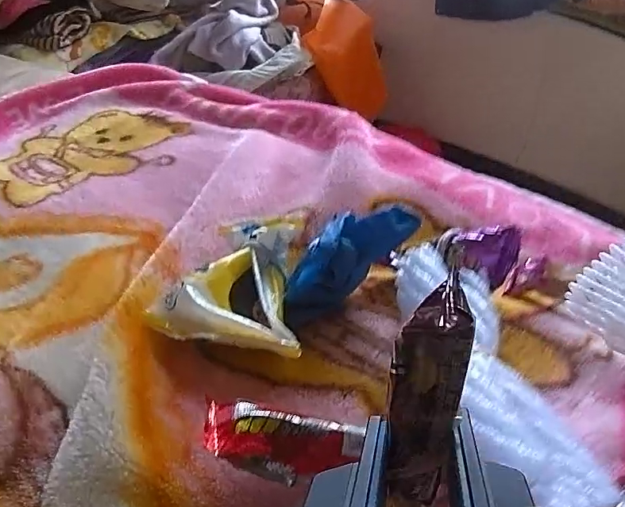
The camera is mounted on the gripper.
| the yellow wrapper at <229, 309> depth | 9 in |
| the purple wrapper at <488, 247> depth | 10 in |
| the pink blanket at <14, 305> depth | 10 in |
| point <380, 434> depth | 4 in |
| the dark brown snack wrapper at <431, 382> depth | 4 in |
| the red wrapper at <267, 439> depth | 6 in |
